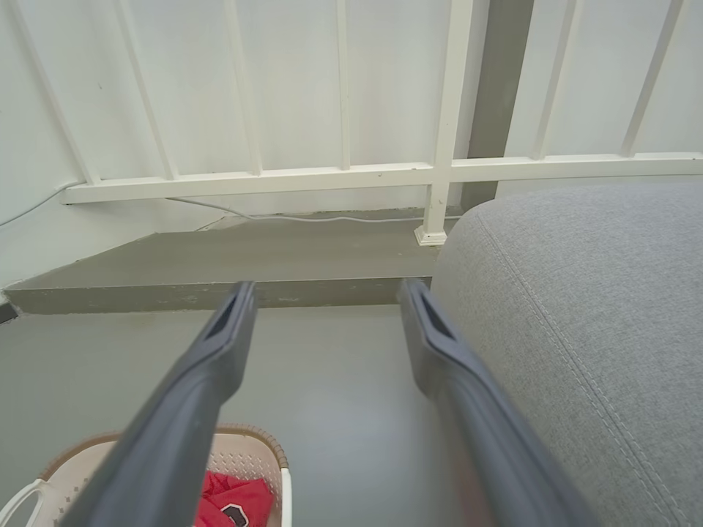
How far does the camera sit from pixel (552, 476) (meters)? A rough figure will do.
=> Maybe 0.06 m.
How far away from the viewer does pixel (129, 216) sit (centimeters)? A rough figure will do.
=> About 91 cm.
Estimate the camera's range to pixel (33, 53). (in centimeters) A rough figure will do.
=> Roughly 63 cm from the viewpoint.
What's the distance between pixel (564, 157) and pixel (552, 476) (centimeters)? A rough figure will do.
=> Looks like 93 cm.
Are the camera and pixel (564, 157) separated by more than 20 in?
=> Yes.
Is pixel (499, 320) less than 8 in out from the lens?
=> No.
